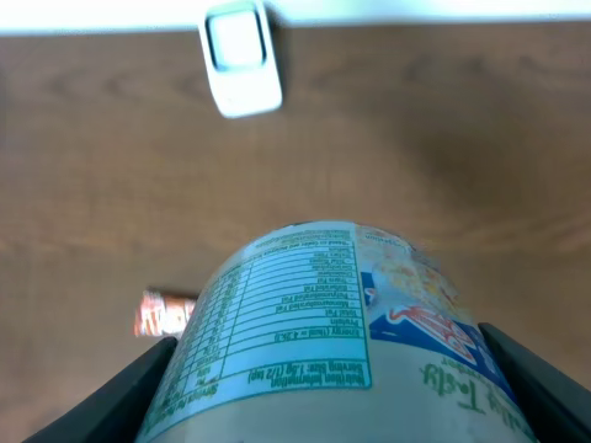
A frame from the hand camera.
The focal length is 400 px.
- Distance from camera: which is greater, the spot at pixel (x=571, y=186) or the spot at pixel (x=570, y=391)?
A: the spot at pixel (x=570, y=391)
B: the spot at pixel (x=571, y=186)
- B: the spot at pixel (x=571, y=186)
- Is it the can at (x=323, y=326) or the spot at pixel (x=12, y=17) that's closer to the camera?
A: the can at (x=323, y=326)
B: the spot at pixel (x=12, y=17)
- A: the can at (x=323, y=326)
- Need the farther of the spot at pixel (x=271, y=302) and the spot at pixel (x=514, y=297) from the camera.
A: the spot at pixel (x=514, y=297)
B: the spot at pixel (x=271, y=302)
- A: the spot at pixel (x=514, y=297)
